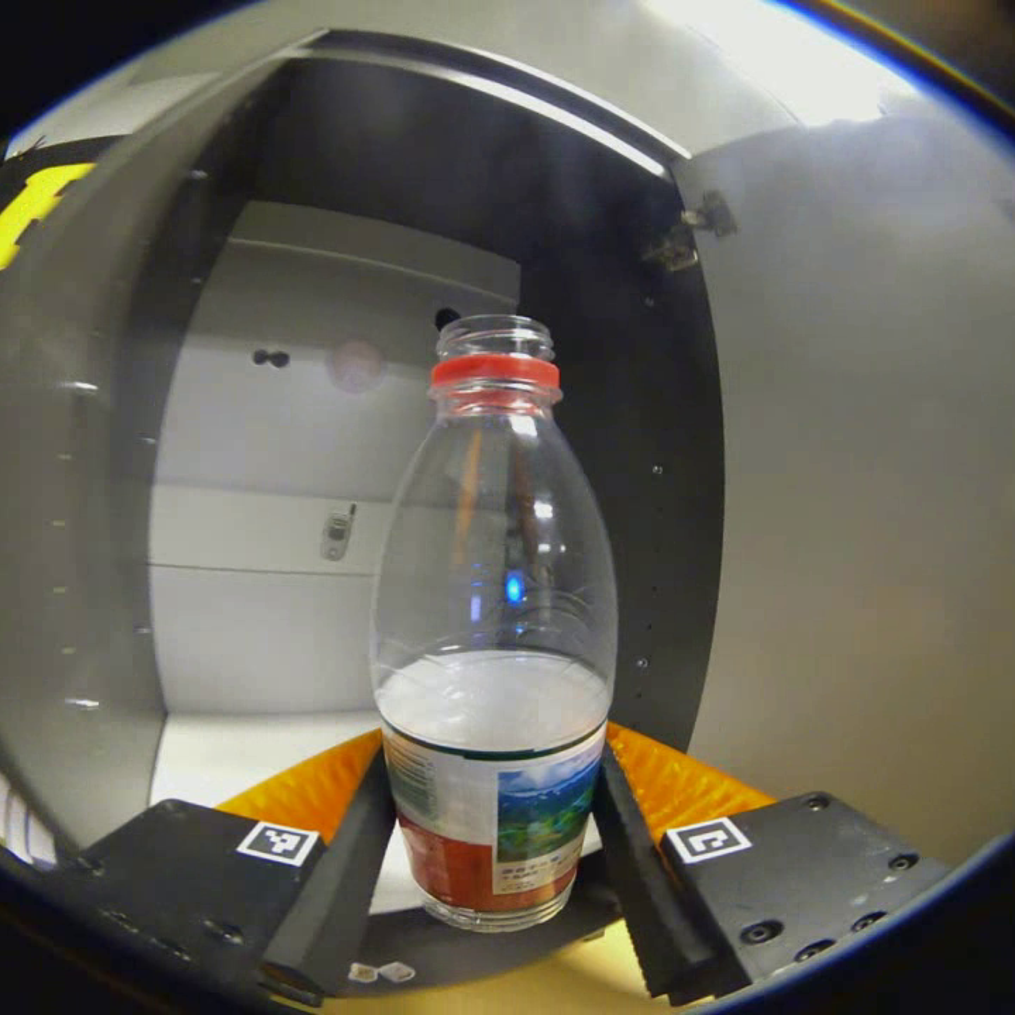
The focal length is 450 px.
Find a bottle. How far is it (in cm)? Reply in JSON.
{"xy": [496, 597], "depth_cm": 9.2}
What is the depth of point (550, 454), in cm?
10.1
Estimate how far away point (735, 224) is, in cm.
22.4
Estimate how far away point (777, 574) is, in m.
0.21
